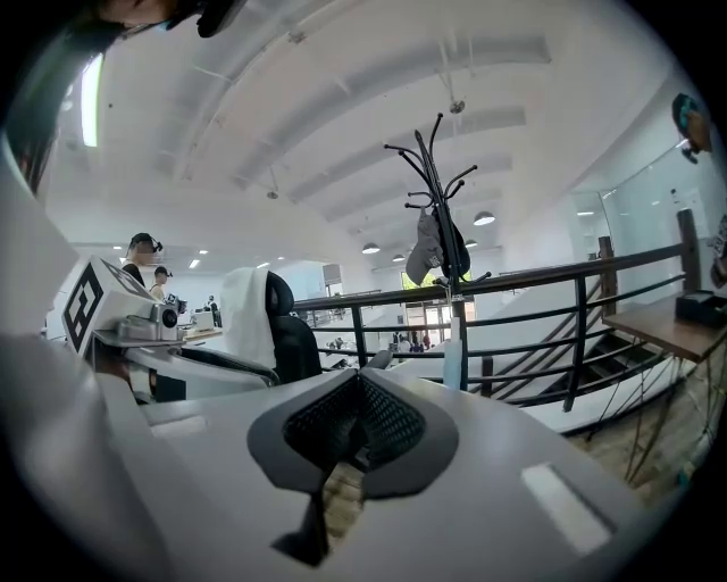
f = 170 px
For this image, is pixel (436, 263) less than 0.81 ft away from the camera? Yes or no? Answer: no
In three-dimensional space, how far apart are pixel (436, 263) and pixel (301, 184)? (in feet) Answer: Straight line: 13.2 ft.
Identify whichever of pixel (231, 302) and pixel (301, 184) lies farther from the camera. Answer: Probably pixel (301, 184).
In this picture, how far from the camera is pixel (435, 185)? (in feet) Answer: 1.9 ft.
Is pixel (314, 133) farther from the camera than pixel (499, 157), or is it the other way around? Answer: It would be pixel (499, 157).
